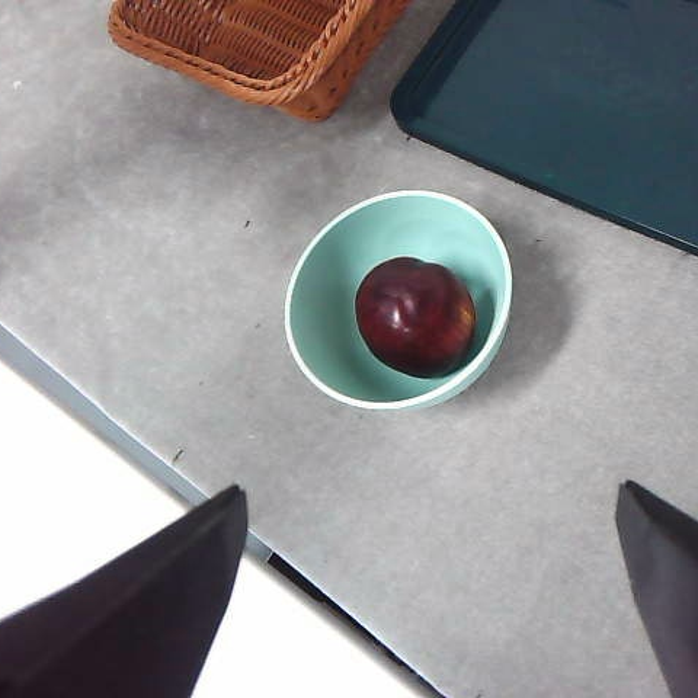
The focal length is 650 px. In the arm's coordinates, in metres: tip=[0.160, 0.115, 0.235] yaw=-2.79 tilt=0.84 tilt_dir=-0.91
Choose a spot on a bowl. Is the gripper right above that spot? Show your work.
Bowl: at (428, 226)
Spot straight below the gripper: (572, 586)
Gap right in the picture ~ -0.060 m
Gap up in the picture ~ 0.187 m
Picture right, in the arm's axes = (cos(yaw), sin(yaw)) = (cos(-2.79), sin(-2.79)) = (-0.939, -0.344)
Picture up, in the arm's axes = (-sin(yaw), cos(yaw)) = (0.344, -0.939)
Move = gap right * picture right + gap up * picture up = -0.060 * (-0.939, -0.344) + 0.187 * (0.344, -0.939) = (0.121, -0.155) m
Target = tip + move = (0.160, 0.115) + (0.121, -0.155) = (0.281, -0.040) m
Length of the move = sqrt(0.121**2 + (-0.155)**2) = 0.197 m
Lined up (within 0.02 m)? 0.197 >= 0.02, so no
